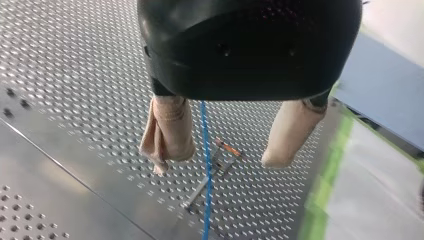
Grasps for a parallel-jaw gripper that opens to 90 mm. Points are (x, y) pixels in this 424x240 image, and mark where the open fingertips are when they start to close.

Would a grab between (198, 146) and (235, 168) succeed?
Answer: Yes

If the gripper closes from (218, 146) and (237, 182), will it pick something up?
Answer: No

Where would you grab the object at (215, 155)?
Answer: [[197, 146], [237, 168]]

